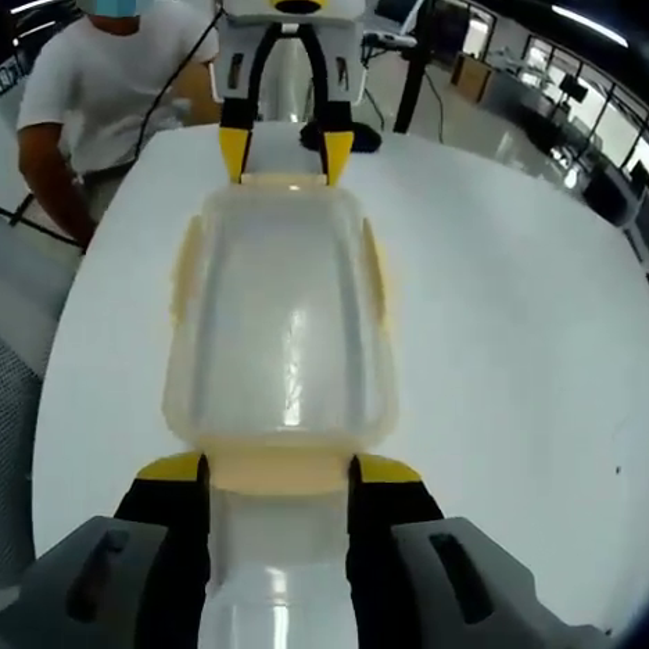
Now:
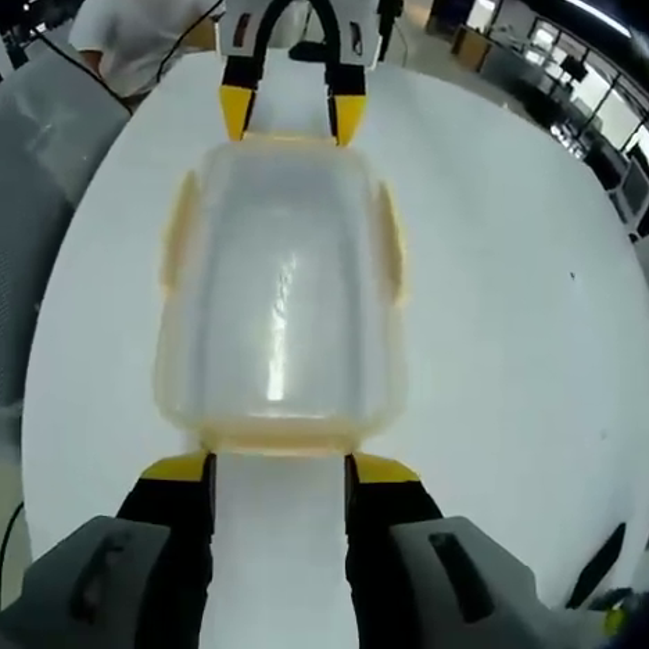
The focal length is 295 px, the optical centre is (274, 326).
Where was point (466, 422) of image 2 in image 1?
out of view
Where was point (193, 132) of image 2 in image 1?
[157, 366]
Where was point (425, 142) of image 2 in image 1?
[505, 341]
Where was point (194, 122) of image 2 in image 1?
[158, 335]
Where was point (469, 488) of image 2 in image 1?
out of view
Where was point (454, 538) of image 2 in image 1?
on the gripper
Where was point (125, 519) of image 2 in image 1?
on the gripper
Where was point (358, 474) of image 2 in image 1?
on the gripper
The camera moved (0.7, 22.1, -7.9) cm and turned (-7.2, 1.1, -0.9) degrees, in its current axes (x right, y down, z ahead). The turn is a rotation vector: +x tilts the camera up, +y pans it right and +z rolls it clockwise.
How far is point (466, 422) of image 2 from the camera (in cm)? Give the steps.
Match in image 1: out of view, so can't triangulate
Estimated depth ≈ 17.6 cm
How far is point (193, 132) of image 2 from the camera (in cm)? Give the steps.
Match in image 1: (157, 366)
Lens distortion: too large to triangulate
Estimated depth ≈ 27.0 cm
